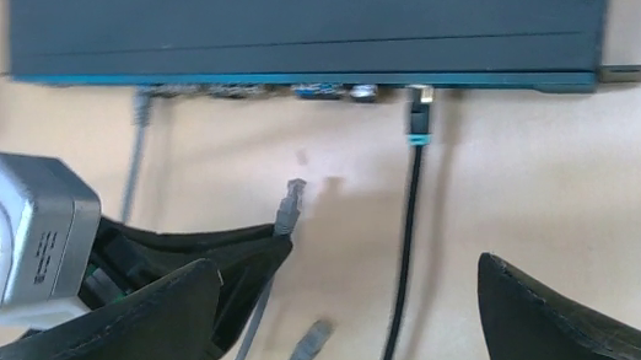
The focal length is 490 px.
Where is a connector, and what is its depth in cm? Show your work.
Pixel: (289, 213)
Edges: (280, 234), (300, 180)
Apparent span = √((300 − 280)² + (234 − 180)²) = 58 px
Actual span ≈ 3.8 cm
Depth = focal length × actual span / apparent span = 490 × 3.8 / 58 = 32.1 cm
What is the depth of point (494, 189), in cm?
26.1
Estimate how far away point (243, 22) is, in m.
0.276
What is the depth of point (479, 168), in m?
0.263
